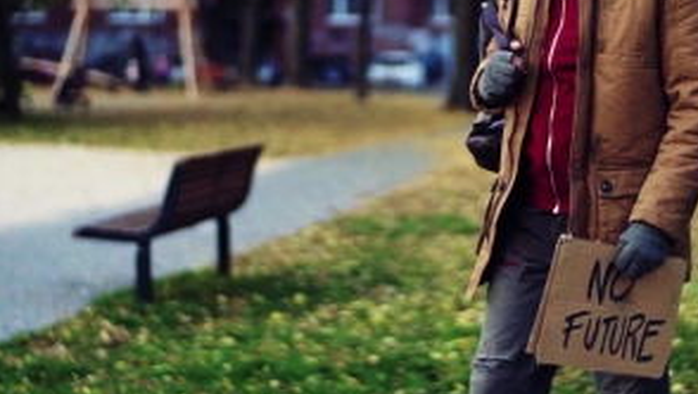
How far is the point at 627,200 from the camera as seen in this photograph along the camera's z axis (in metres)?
4.88

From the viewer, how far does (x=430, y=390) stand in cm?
846

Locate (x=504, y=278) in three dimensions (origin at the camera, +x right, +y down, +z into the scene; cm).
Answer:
(42, 22, 504)

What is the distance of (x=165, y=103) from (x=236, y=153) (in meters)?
33.2

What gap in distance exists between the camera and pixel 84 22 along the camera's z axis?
144 ft

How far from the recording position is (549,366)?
502cm

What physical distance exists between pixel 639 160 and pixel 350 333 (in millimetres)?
5249

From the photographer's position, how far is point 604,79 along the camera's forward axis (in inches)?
192

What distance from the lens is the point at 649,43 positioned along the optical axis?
4.86m

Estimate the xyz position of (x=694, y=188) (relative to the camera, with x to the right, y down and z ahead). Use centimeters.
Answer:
(89, -2, 479)

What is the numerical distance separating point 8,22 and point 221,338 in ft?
83.1

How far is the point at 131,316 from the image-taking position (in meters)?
10.7

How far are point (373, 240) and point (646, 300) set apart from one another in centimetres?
989

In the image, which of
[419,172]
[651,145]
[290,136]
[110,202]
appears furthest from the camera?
[290,136]

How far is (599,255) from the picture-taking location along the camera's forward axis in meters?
4.82

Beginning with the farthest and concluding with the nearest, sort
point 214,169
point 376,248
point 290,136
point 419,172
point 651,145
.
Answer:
point 290,136 > point 419,172 > point 376,248 > point 214,169 > point 651,145

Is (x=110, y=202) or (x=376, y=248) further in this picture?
(x=110, y=202)

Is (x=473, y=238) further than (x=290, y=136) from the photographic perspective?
No

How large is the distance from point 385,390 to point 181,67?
62085 millimetres

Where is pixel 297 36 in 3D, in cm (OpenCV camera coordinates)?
(-157, -493, 5787)

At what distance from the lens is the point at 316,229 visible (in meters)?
15.8

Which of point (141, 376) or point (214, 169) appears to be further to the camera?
point (214, 169)

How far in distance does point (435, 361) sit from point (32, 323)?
2.62 m
